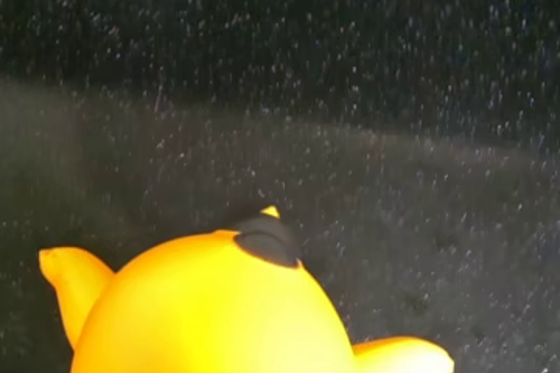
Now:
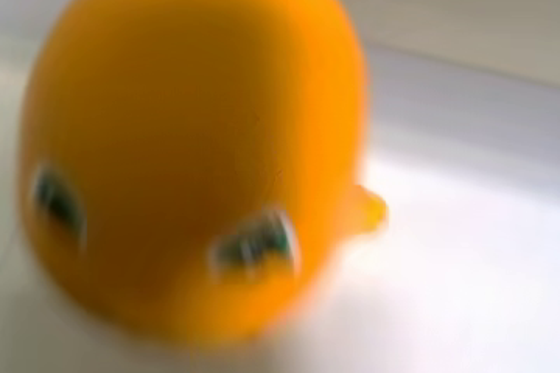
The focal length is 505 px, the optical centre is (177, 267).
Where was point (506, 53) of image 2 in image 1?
out of view
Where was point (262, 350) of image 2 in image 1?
out of view
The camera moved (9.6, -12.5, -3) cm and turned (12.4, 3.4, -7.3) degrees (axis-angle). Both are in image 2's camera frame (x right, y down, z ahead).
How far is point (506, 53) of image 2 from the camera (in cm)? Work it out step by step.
Same point in image 1: out of view, so can't triangulate
Depth by eye ≈ 22.7 cm
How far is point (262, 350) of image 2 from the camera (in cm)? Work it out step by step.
Same point in image 1: out of view, so can't triangulate
Depth by eye ≈ 18.8 cm
